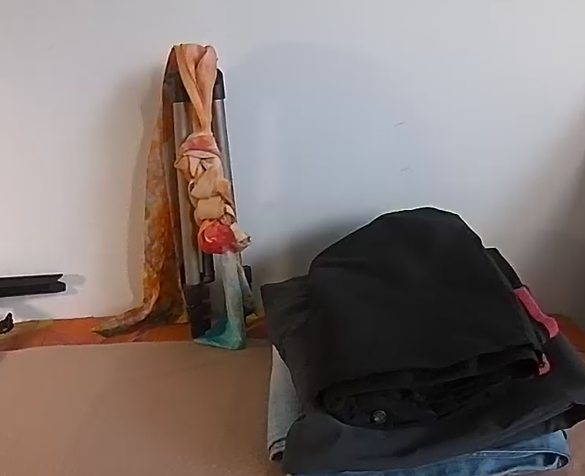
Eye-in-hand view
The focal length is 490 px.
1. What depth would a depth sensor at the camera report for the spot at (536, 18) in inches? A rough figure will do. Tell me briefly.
20 inches or so.
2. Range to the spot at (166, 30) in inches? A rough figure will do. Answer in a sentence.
It's about 20 inches away.
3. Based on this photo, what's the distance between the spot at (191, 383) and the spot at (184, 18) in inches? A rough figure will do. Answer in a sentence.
The distance is about 16 inches.
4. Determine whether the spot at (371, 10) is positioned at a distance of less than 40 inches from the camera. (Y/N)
Y
